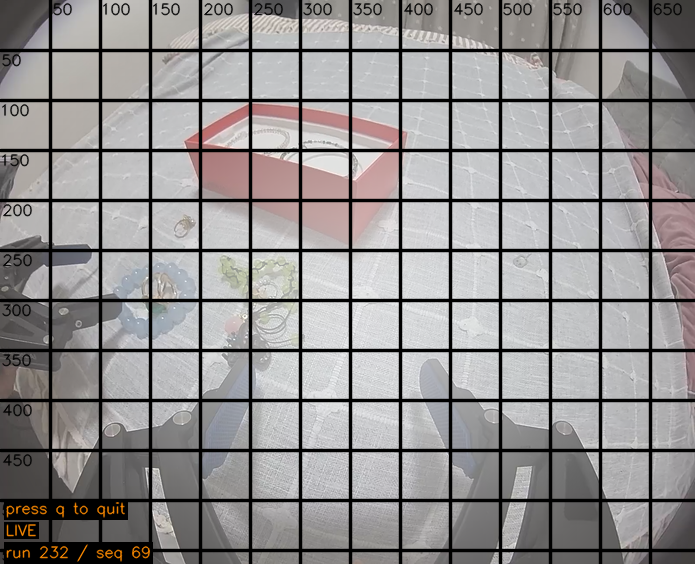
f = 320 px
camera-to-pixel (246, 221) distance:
20.7 cm.
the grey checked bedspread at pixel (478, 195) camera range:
24.0 cm.
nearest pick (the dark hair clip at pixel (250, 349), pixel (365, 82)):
The dark hair clip at pixel (250, 349).
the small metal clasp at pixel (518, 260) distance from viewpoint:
19.3 cm.
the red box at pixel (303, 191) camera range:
17.3 cm.
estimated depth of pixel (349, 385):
13.8 cm.
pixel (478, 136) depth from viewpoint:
34.0 cm.
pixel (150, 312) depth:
15.9 cm.
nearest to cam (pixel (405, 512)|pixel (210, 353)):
Pixel (405, 512).
